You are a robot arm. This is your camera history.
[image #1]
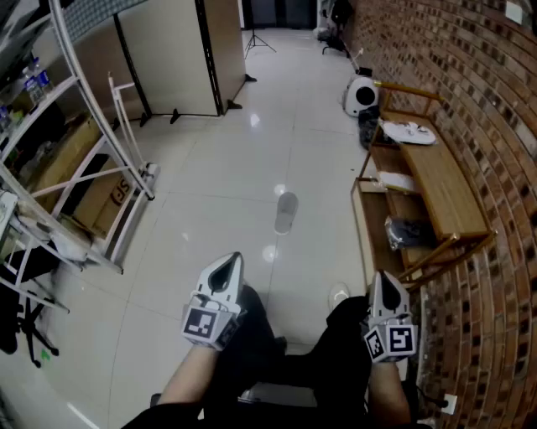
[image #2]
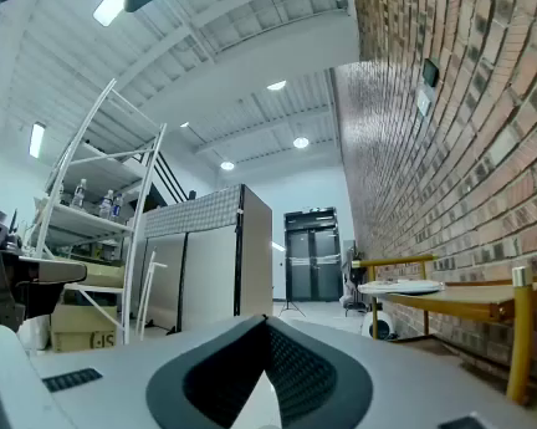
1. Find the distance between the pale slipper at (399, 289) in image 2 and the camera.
0.45 meters
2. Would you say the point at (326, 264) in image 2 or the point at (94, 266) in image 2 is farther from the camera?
the point at (326, 264) in image 2
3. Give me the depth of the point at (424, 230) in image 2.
0.86 meters
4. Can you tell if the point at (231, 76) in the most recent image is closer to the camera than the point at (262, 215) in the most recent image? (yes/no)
yes
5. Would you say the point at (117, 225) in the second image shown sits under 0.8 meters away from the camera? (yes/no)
no
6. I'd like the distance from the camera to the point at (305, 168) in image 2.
7.09 meters
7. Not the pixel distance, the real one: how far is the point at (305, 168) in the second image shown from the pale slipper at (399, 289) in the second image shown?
7.01 meters
